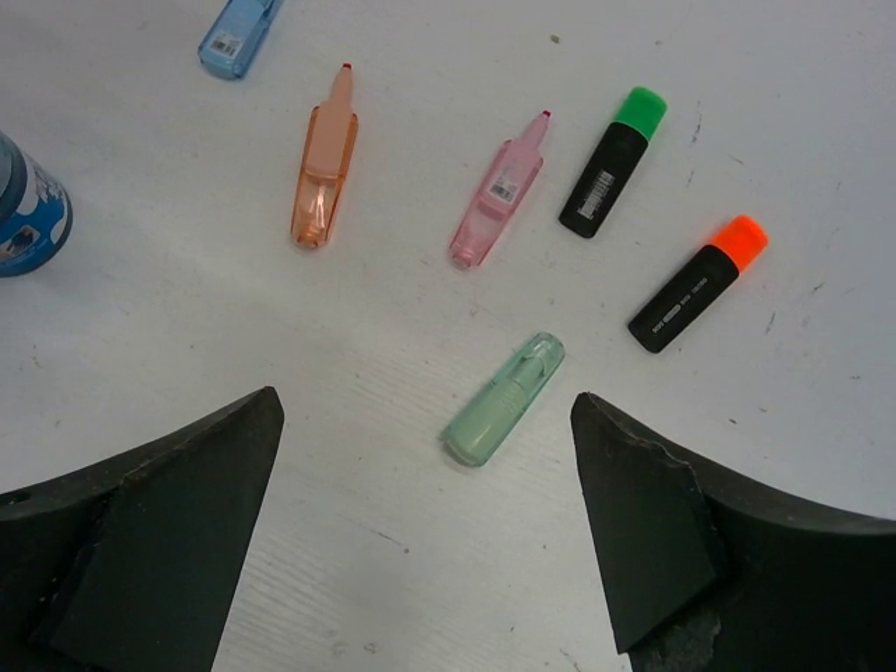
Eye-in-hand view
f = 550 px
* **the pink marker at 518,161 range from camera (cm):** 32.2
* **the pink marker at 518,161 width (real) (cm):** 2.4
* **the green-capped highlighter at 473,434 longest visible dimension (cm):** 8.5
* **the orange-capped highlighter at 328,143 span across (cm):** 2.5
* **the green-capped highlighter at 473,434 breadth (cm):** 2.4
